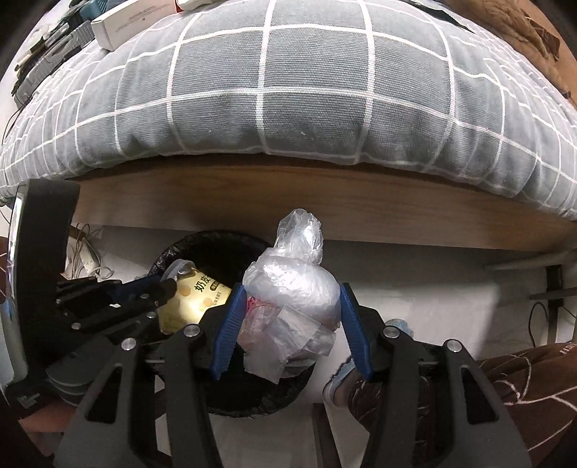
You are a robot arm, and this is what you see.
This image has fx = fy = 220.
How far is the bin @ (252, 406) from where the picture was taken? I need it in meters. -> 0.236 meters.
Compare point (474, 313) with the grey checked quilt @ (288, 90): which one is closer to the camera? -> The grey checked quilt @ (288, 90).
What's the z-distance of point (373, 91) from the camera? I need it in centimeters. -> 8.0 centimeters.
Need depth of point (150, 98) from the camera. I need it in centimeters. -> 8.6 centimeters.
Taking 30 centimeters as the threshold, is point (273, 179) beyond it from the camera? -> No.
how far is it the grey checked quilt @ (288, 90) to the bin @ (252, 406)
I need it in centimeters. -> 34.3 centimeters.
